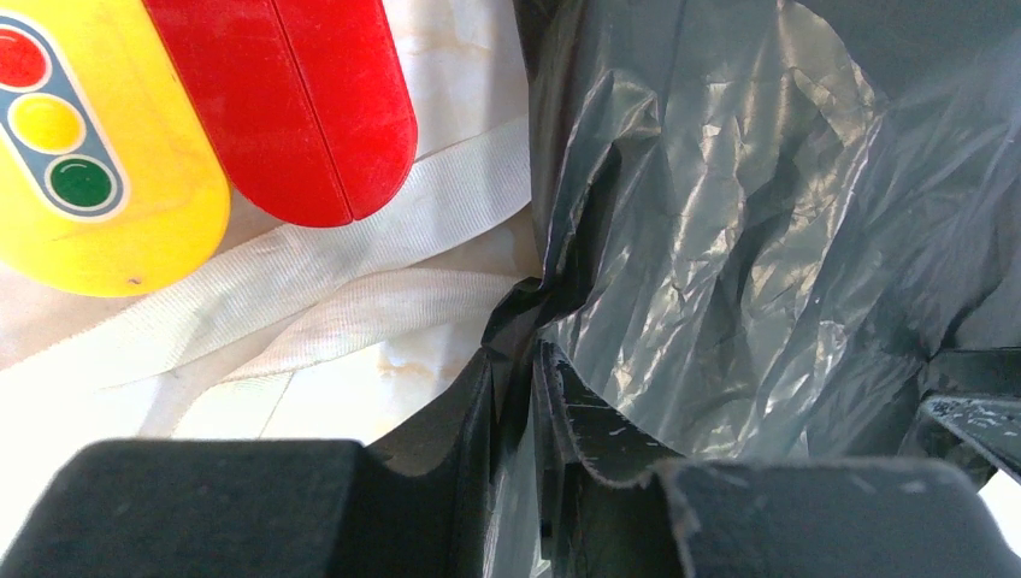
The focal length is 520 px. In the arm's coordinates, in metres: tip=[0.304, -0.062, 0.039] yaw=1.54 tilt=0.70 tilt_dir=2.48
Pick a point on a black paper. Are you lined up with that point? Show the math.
Black paper: at (723, 218)
Going straight down, the gripper lands at: (490, 331)
Offset right in the image ≈ 0.098 m
Offset up in the image ≈ 0.028 m
Image right, in the arm's axes = (cos(yaw), sin(yaw)) = (cos(1.54), sin(1.54)) = (0.031, 1.000)
Image up, in the arm's axes = (-sin(yaw), cos(yaw)) = (-1.000, 0.031)
Move = offset right × image right + offset up × image up = 0.098 × (0.031, 1.000) + 0.028 × (-1.000, 0.031) = (-0.025, 0.099) m
New position = tip + move = (0.304, -0.062) + (-0.025, 0.099) = (0.279, 0.037) m
Distance to move = √((-0.025)² + 0.099²) = 0.102 m
Lined up (within 0.02 m)? 0.102 ≥ 0.02, so no
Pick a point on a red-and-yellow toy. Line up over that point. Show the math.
Red-and-yellow toy: at (181, 121)
Going straight down, the gripper lands at: (490, 331)
Offset right in the image ≈ -0.072 m
Offset up in the image ≈ 0.065 m
Image right, in the arm's axes = (cos(yaw), sin(yaw)) = (cos(1.54), sin(1.54)) = (0.031, 1.000)
Image up, in the arm's axes = (-sin(yaw), cos(yaw)) = (-1.000, 0.031)
Move = offset right × image right + offset up × image up = -0.072 × (0.031, 1.000) + 0.065 × (-1.000, 0.031) = (-0.067, -0.070) m
New position = tip + move = (0.304, -0.062) + (-0.067, -0.070) = (0.237, -0.132) m
Distance to move = √((-0.067)² + (-0.070)²) = 0.097 m
Lined up before moving (within 0.02 m)? 0.097 ≥ 0.02, so no
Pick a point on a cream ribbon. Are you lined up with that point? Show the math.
Cream ribbon: at (361, 258)
Going straight down, the gripper lands at: (490, 331)
Offset right in the image ≈ -0.038 m
Offset up in the image ≈ 0.028 m
Image right, in the arm's axes = (cos(yaw), sin(yaw)) = (cos(1.54), sin(1.54)) = (0.031, 1.000)
Image up, in the arm's axes = (-sin(yaw), cos(yaw)) = (-1.000, 0.031)
Move = offset right × image right + offset up × image up = -0.038 × (0.031, 1.000) + 0.028 × (-1.000, 0.031) = (-0.029, -0.037) m
New position = tip + move = (0.304, -0.062) + (-0.029, -0.037) = (0.275, -0.099) m
Distance to move = √((-0.029)² + (-0.037)²) = 0.047 m
Lined up (within 0.02 m)? 0.047 ≥ 0.02, so no
